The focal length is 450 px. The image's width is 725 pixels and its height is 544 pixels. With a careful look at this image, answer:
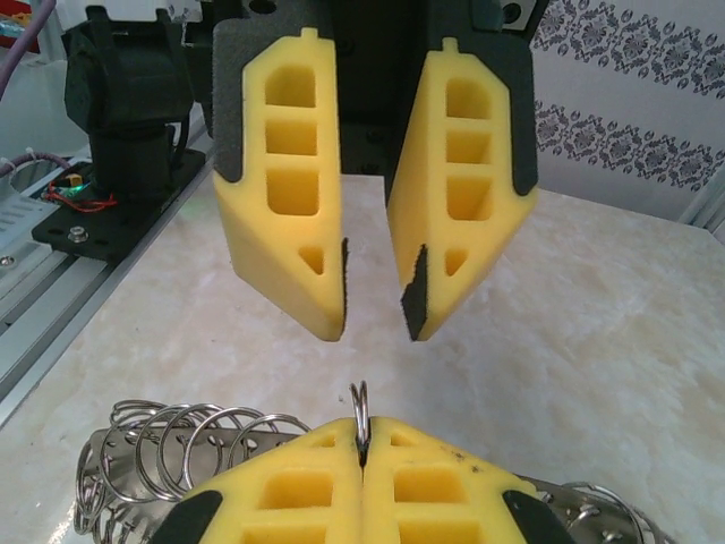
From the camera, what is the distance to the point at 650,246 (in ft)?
1.932

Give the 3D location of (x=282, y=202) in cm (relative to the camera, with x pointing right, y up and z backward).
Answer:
(-1.8, 1.6, -9.8)

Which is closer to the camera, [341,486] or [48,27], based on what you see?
[341,486]

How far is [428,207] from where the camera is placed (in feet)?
0.310

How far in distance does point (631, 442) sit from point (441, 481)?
1.046 feet

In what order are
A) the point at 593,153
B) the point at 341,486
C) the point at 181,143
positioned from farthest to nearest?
the point at 593,153, the point at 181,143, the point at 341,486

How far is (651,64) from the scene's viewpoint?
1.985 feet

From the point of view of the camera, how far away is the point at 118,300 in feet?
1.031

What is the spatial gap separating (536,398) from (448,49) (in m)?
0.292

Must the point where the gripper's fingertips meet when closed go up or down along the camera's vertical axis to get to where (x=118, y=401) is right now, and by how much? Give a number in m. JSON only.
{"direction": "down", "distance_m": 0.037}

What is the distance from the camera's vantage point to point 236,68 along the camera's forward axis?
0.094 meters

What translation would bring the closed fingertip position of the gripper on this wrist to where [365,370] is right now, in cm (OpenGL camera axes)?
(0.1, -3.1, -22.3)

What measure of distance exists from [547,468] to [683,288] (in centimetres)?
36.4

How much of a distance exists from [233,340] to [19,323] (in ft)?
0.439

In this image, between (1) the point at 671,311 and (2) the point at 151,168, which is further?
(1) the point at 671,311

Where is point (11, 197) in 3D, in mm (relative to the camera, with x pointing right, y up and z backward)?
(-300, 68, -377)

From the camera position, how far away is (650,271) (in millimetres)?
533

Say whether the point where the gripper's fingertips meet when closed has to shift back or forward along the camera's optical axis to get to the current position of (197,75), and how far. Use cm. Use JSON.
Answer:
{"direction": "forward", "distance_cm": 3.5}

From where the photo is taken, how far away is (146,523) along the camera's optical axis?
193mm

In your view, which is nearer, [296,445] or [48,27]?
[296,445]

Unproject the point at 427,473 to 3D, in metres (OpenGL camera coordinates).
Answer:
(0.010, -0.031, -0.070)

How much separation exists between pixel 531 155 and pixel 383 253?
13.18 inches

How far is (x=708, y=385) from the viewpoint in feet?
1.271

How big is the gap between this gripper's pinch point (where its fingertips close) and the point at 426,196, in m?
0.054

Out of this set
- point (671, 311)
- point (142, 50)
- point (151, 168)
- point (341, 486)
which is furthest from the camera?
point (671, 311)

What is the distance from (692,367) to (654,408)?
3.51 inches

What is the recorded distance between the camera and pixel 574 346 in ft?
1.277
